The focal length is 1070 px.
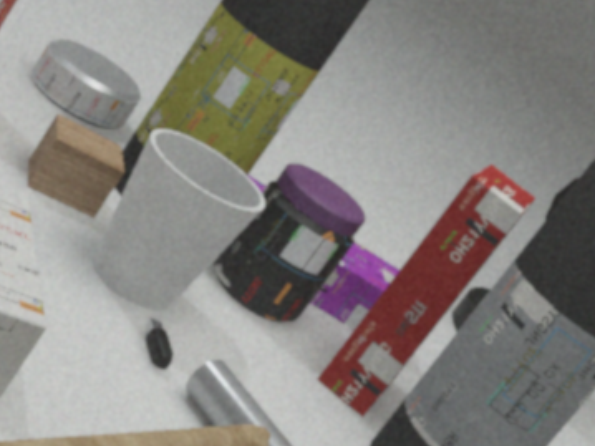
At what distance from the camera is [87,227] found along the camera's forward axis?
71.6 cm

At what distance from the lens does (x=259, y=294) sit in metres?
0.746

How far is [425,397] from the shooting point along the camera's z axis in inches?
25.85

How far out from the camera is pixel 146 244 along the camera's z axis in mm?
646

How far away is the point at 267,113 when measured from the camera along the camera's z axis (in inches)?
30.26

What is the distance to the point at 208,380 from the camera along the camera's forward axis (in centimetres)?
59.6

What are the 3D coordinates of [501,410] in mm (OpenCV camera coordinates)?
(120, 111, 625)

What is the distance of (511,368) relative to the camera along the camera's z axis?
0.620m

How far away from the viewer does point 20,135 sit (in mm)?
778

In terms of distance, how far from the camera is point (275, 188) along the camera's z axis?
2.460 feet
